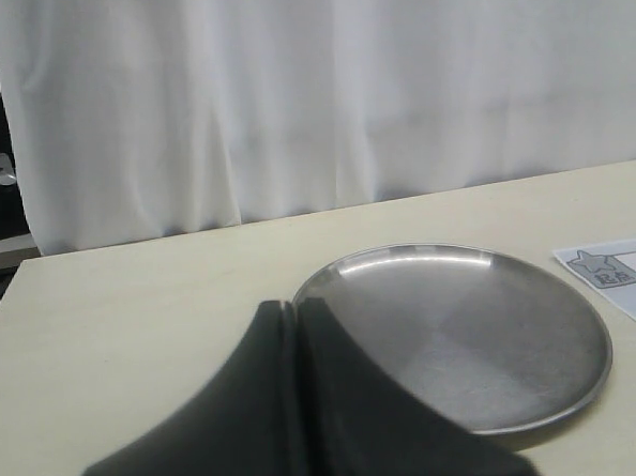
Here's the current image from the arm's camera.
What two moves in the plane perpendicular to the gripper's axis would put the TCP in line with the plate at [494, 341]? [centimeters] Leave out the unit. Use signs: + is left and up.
[-16.1, -16.8]
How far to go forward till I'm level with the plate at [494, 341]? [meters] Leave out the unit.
0.264
